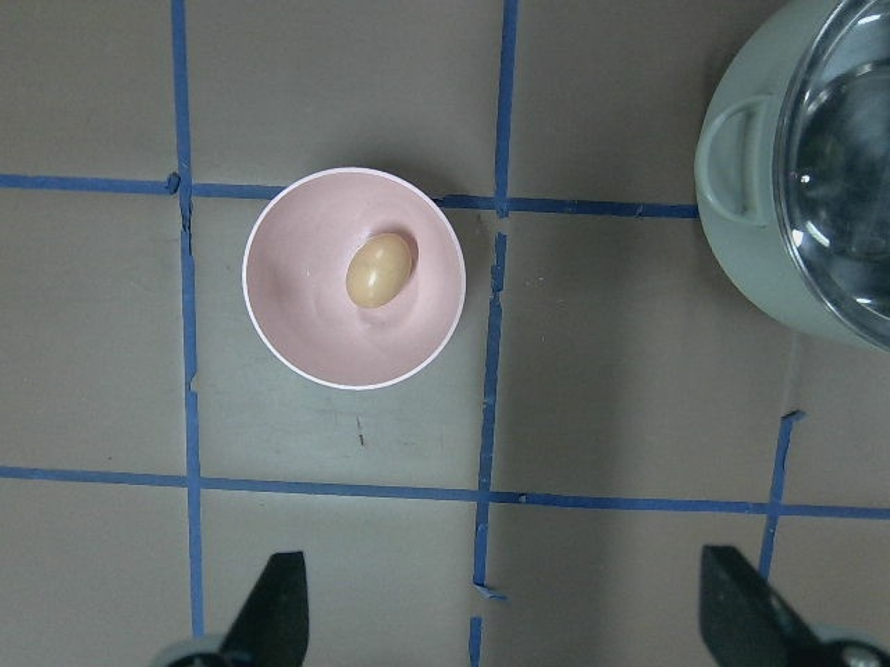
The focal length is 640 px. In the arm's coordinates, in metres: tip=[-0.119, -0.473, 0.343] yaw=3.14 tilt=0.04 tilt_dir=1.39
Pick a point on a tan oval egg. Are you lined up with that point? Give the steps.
Tan oval egg: pixel (378, 271)
Spot straight below the gripper: (470, 342)
Gap right in the image ≈ -0.064 m
Gap up in the image ≈ 0.059 m
Image right, in the arm's axes = (cos(yaw), sin(yaw)) = (cos(3.14), sin(3.14)) = (-1.000, 0.002)
Image up, in the arm's axes = (-sin(yaw), cos(yaw)) = (-0.002, -1.000)
Move = gap right · image right + gap up · image up = -0.064 · (-1.000, 0.002) + 0.059 · (-0.002, -1.000) = (0.064, -0.059) m
Goal = tip + move = (-0.119, -0.473) + (0.064, -0.059) = (-0.055, -0.532) m
Distance to move = √(0.064² + (-0.059)²) = 0.087 m
Lined up (within 0.02 m)? 0.087 ≥ 0.02, so no
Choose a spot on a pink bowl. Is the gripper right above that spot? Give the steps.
Pink bowl: pixel (344, 346)
Spot straight below the gripper: (470, 342)
Gap right in the image ≈ -0.093 m
Gap up in the image ≈ 0.005 m
Image right, in the arm's axes = (cos(yaw), sin(yaw)) = (cos(3.14), sin(3.14)) = (-1.000, 0.002)
Image up, in the arm's axes = (-sin(yaw), cos(yaw)) = (-0.002, -1.000)
Move = gap right · image right + gap up · image up = -0.093 · (-1.000, 0.002) + 0.005 · (-0.002, -1.000) = (0.093, -0.005) m
Goal = tip + move = (-0.119, -0.473) + (0.093, -0.005) = (-0.026, -0.478) m
Distance to move = √(0.093² + (-0.005)²) = 0.093 m
Lined up (within 0.02 m)? 0.093 ≥ 0.02, so no
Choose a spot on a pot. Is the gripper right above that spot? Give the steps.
Pot: pixel (793, 153)
Spot straight below the gripper: (470, 342)
Gap right in the image ≈ 0.178 m
Gap up in the image ≈ 0.122 m
Image right, in the arm's axes = (cos(yaw), sin(yaw)) = (cos(3.14), sin(3.14)) = (-1.000, 0.002)
Image up, in the arm's axes = (-sin(yaw), cos(yaw)) = (-0.002, -1.000)
Move = gap right · image right + gap up · image up = 0.178 · (-1.000, 0.002) + 0.122 · (-0.002, -1.000) = (-0.178, -0.122) m
Goal = tip + move = (-0.119, -0.473) + (-0.178, -0.122) = (-0.297, -0.595) m
Distance to move = √((-0.178)² + (-0.122)²) = 0.216 m
Lined up (within 0.02 m)? 0.216 ≥ 0.02, so no
